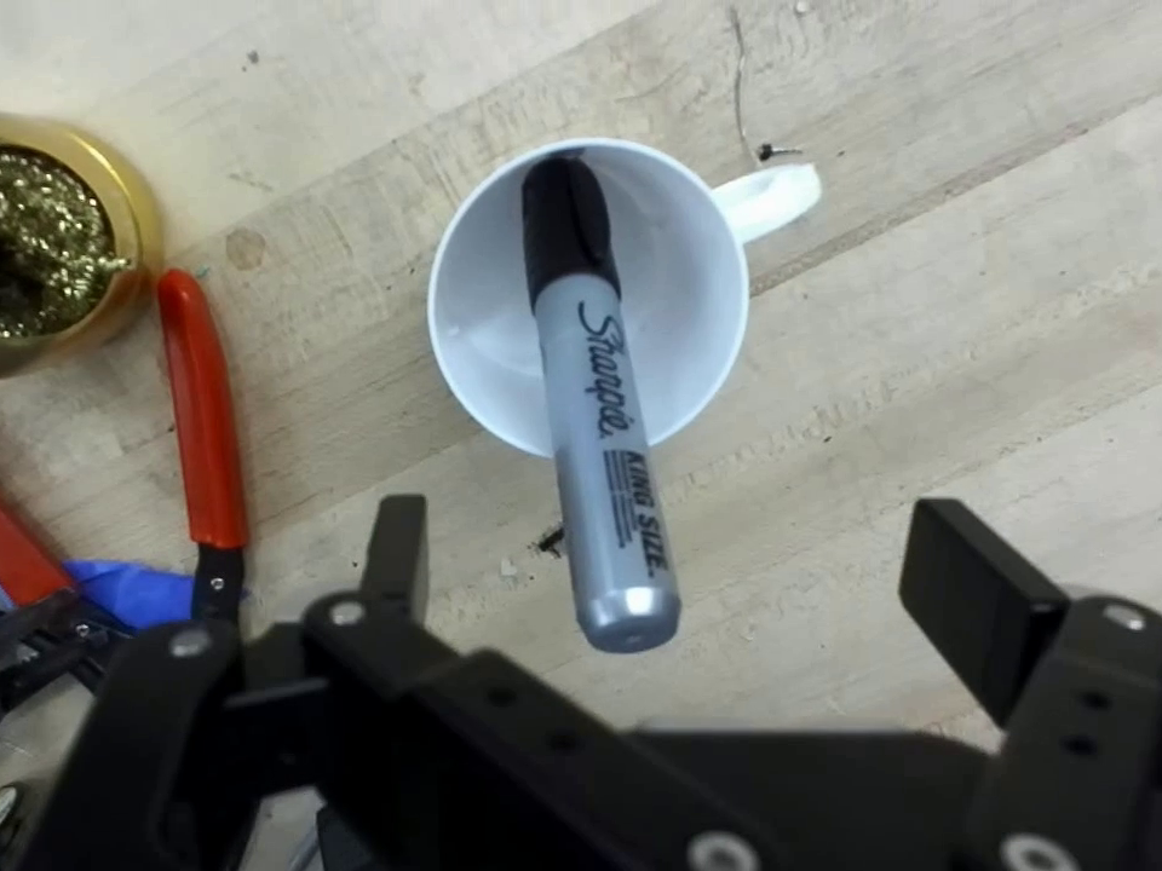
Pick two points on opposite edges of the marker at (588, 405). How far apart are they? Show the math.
Real size: about 2.0 cm
Edge pixels: (548, 413), (636, 396)
Size in the image = sqrt((636 - 548)^2 + (413 - 396)^2) = 90 px
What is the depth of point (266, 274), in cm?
27.2
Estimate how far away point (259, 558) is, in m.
0.300
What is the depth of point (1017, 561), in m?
0.133
